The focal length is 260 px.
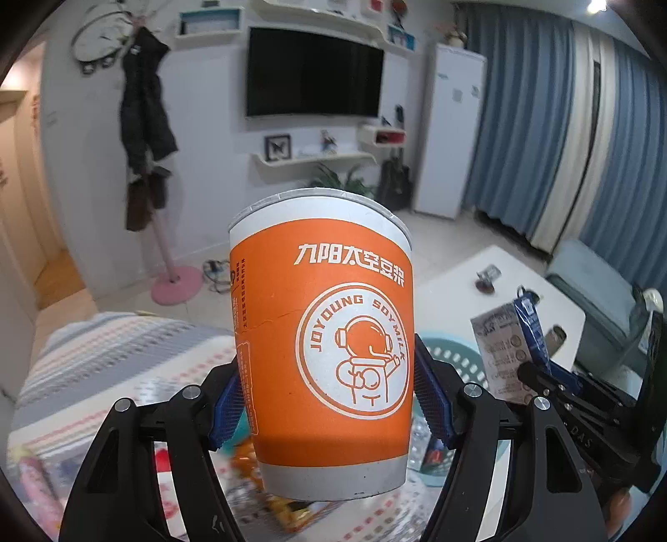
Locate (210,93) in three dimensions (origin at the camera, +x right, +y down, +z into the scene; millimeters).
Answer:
(-714, -1057, 1069)

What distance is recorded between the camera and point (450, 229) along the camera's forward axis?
7.213ft

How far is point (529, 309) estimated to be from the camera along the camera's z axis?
6.67 inches

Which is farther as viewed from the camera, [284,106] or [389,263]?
[284,106]

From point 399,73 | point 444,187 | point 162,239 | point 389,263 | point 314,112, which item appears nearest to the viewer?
point 389,263

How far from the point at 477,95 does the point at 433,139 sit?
0.625m

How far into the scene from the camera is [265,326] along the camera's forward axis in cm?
7.8

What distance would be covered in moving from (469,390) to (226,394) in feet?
0.272

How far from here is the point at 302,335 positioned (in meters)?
0.074

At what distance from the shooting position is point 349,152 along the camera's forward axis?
6.006ft

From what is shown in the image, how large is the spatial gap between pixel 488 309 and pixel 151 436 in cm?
101.7

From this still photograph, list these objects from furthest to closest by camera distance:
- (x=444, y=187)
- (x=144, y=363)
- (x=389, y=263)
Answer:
1. (x=444, y=187)
2. (x=144, y=363)
3. (x=389, y=263)

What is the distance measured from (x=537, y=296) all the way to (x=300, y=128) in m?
1.684

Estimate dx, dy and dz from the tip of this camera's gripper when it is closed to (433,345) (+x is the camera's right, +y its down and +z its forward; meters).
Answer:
(0.179, 0.089, 0.296)

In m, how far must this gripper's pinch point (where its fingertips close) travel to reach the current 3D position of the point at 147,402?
0.256

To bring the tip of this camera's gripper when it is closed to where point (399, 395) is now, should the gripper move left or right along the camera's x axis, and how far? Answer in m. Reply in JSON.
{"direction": "right", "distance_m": 0.023}

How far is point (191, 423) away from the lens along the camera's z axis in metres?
0.057

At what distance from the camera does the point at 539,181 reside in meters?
1.606

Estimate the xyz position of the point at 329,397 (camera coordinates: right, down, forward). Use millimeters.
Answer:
(-1, 35, 69)

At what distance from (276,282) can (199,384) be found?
0.815 ft

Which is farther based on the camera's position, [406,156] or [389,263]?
[406,156]

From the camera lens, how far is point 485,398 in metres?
0.067

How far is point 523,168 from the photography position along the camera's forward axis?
5.573ft

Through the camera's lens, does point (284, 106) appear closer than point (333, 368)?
No

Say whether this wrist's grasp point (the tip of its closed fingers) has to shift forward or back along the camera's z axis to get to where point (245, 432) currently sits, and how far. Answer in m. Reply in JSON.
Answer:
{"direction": "forward", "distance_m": 0.073}

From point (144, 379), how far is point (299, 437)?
0.951 ft

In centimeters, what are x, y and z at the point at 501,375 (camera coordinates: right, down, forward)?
(15.3, 9.1, 18.5)
